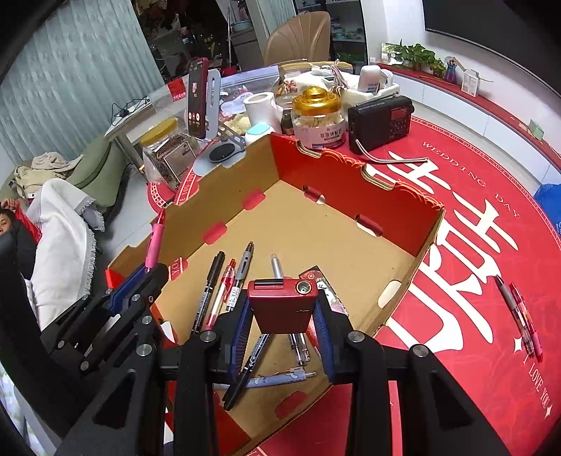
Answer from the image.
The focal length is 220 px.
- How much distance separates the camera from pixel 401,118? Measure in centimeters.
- 32.2 cm
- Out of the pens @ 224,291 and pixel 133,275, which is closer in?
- pixel 133,275
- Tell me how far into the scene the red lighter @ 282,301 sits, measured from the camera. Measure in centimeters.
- 10.4 cm
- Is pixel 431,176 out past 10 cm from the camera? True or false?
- true
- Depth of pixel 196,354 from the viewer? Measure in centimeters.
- 6.4 cm
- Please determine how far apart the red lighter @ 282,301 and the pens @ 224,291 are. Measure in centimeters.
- 15.9 cm
